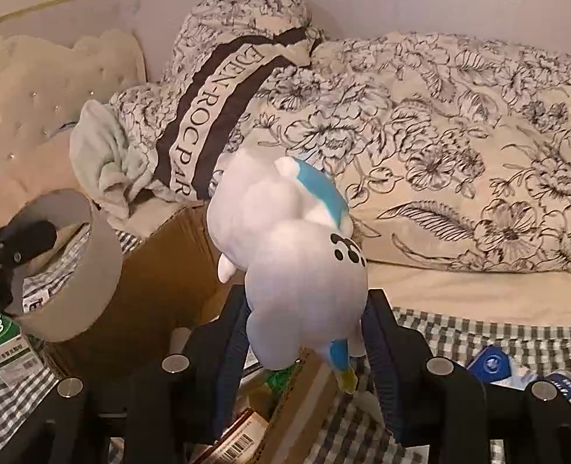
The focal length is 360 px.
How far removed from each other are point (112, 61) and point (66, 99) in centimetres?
30.2

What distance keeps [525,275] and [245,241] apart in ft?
1.648

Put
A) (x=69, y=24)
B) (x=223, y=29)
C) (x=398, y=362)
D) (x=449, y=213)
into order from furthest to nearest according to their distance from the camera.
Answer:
1. (x=69, y=24)
2. (x=223, y=29)
3. (x=449, y=213)
4. (x=398, y=362)

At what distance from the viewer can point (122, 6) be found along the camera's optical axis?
4.630ft

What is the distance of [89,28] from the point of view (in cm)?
130.2

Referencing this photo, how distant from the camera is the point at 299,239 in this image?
0.100 meters

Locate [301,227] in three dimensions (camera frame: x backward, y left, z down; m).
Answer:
(-0.102, -0.005, -0.001)

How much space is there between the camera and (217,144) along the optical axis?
1.787ft

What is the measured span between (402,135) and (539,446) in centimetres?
49.1

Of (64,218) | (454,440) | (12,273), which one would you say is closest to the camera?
(454,440)

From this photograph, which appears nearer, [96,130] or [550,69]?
[550,69]

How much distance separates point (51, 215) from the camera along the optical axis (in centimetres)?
18.6

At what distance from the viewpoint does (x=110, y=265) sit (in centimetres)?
16.2

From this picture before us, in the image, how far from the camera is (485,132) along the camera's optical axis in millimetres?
484

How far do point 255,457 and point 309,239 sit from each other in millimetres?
163

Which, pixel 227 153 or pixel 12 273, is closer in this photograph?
pixel 12 273

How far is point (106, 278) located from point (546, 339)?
0.456 meters

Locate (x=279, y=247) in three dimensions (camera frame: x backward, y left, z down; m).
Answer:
(-0.100, 0.002, 0.004)

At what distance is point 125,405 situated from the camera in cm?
6.8

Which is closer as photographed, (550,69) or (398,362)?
(398,362)

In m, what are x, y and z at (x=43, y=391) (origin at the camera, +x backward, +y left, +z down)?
(-0.381, 0.335, 0.225)

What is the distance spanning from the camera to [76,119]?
1.277 meters

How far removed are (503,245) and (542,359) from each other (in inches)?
6.48
